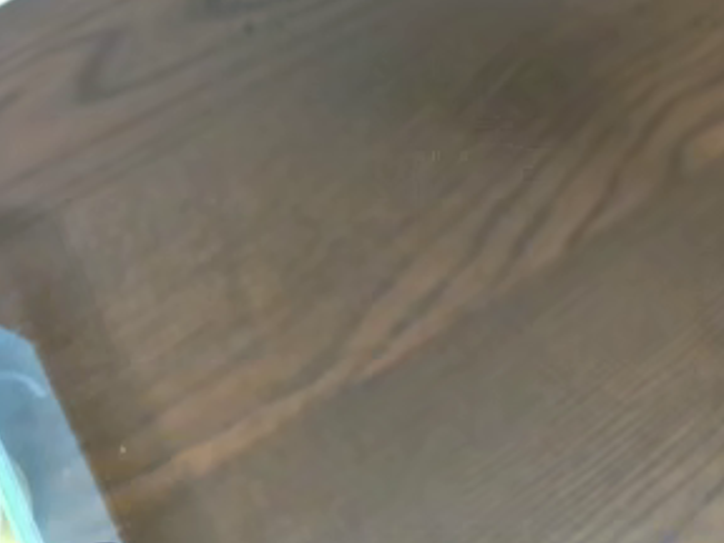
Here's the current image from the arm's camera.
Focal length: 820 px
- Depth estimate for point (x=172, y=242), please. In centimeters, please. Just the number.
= 51.9
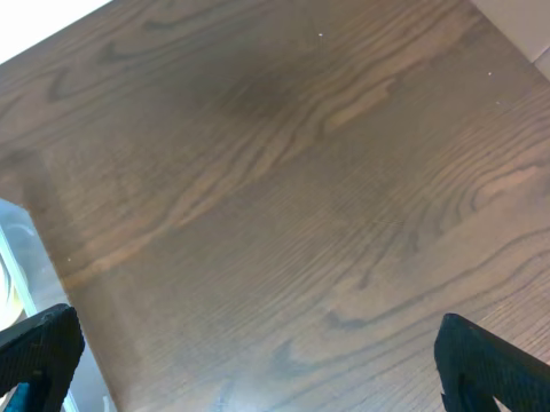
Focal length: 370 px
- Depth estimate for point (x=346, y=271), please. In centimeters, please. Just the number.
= 43.7
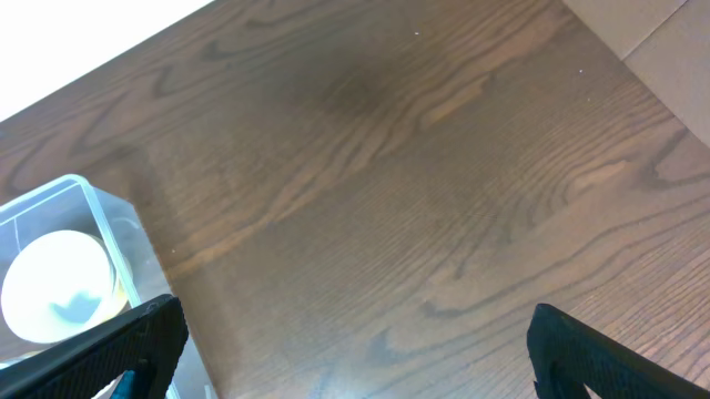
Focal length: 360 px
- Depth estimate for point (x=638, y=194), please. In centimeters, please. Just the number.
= 43.4
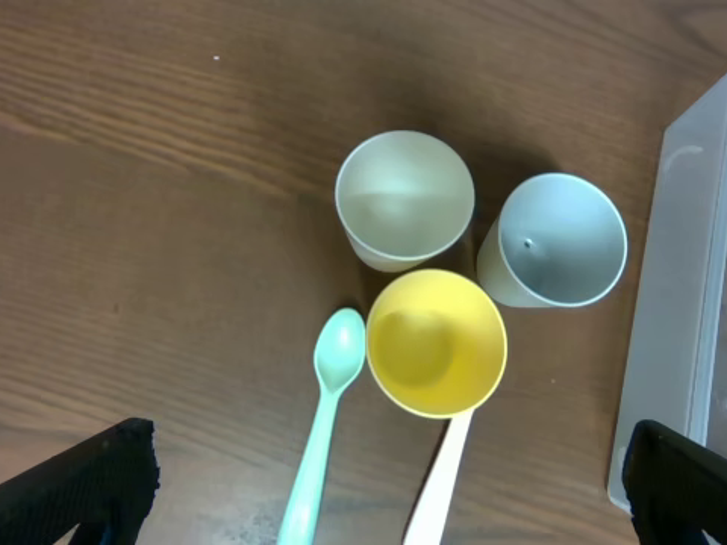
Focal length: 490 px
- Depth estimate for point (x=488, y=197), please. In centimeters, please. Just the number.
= 36.5
